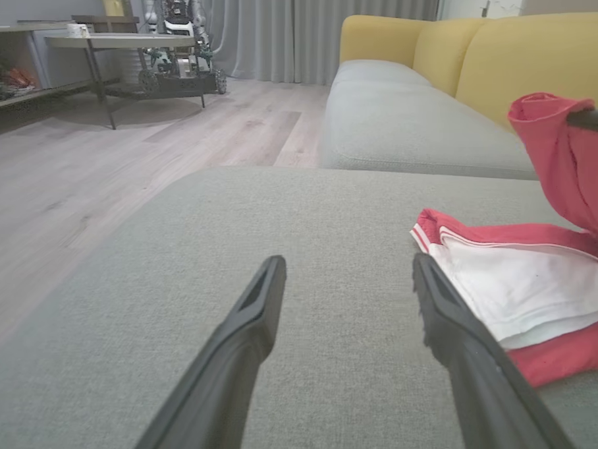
Camera distance of the spot at (x=57, y=359)?
The camera is 26.3 cm from the spot at (x=57, y=359).
How far does the spot at (x=218, y=84) lie from the point of view of this shot?
That's 275.4 cm.
What's the depth to the spot at (x=159, y=232)?
39.8 cm from the camera.
I'd like to know how much farther the spot at (x=204, y=65) is than the spot at (x=235, y=179) from where the camera is.
220.0 cm behind.
What's the distance from my viewpoint to the spot at (x=422, y=423)?
The camera is 20.4 cm from the spot at (x=422, y=423).
